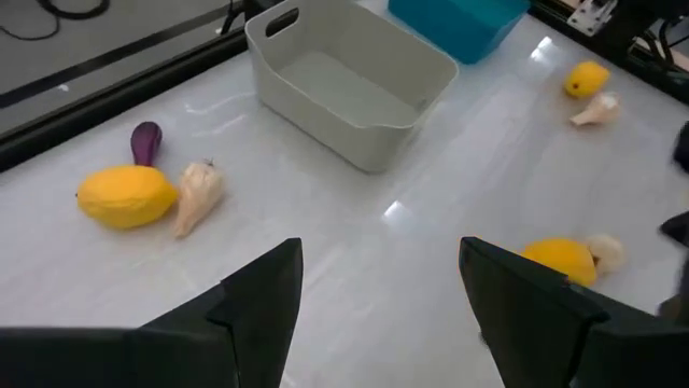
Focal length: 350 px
Input: i wonder if the smooth yellow oval lemon at pixel (589, 75) is wider than 0.02 meters
Output: Yes.
Input: From the camera, how far is the yellow fruit at pixel (125, 194) (m)? Roughly is fine.
Output: 0.27 meters.
Input: the smooth yellow oval lemon at pixel (589, 75) or the dark purple eggplant nearer to camera
Output: The dark purple eggplant.
